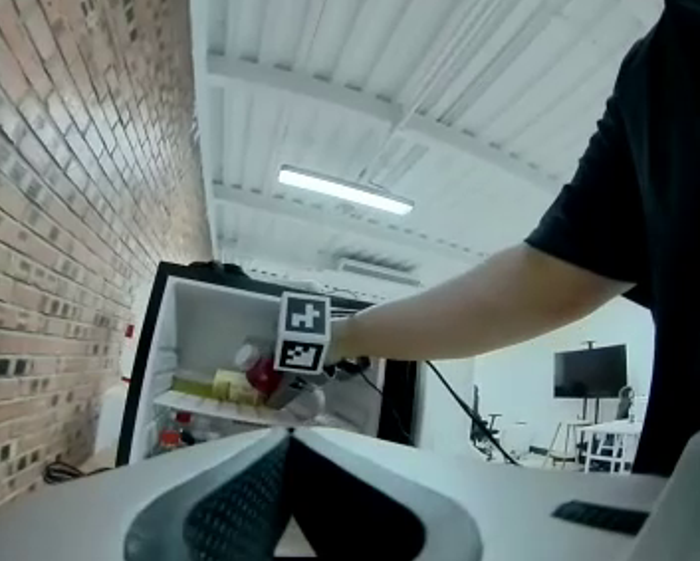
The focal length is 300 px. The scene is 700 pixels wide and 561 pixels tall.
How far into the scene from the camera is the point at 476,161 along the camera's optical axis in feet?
7.520

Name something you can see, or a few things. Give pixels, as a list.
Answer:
- fridge [217, 337]

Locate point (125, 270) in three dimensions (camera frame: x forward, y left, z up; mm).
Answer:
(1089, 988, 40)

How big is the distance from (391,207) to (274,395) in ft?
7.670

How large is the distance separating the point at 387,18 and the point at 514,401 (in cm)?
555.6

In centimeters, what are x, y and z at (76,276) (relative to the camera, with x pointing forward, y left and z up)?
(69.0, 84.6, 0.7)

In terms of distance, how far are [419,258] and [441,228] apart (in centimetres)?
100.2

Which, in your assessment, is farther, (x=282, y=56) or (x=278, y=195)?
(x=278, y=195)

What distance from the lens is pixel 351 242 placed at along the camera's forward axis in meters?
4.418

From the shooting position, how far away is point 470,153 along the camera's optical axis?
2.218 m

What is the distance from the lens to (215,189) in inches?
124.44

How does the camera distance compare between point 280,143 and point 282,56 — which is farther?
point 280,143

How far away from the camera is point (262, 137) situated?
241.8 centimetres

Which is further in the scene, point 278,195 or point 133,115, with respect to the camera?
point 278,195

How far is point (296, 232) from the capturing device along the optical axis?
4.276 metres

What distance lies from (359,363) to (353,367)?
0.011 m

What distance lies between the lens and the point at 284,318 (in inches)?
13.88

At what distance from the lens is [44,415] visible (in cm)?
55.7
